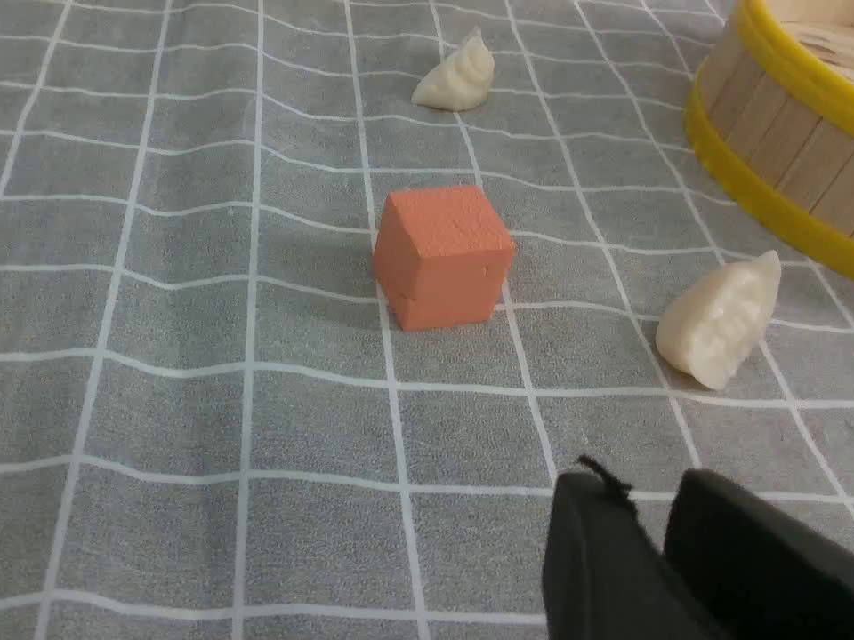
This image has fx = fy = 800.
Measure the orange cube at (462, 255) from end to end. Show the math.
Actual size ≈ 5.3 cm
Edge pixels: (372, 264), (514, 250)
Size in pixels = √((514 - 372)² + (264 - 250)²) = 143 px
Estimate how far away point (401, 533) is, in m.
0.229
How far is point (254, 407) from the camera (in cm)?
25.0
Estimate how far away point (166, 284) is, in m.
0.282
